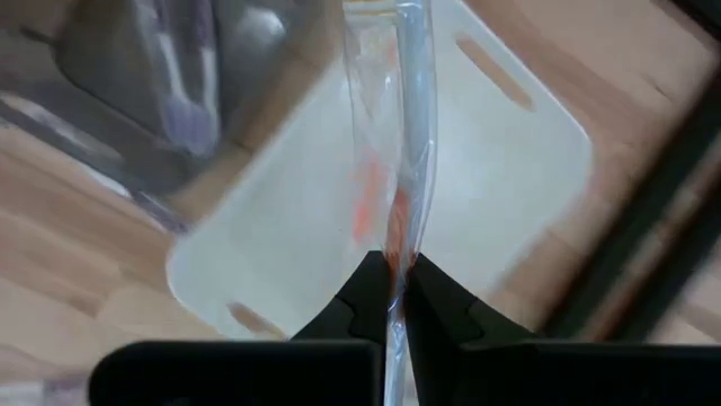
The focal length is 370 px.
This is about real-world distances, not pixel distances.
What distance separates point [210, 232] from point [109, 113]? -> ~0.099 metres.
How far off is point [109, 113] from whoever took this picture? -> ~0.233 metres.
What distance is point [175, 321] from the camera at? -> ~0.262 metres.
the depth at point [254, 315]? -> ~0.266 metres.
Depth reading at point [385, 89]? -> ~0.244 metres.
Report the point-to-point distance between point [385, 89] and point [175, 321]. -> ~0.221 metres.
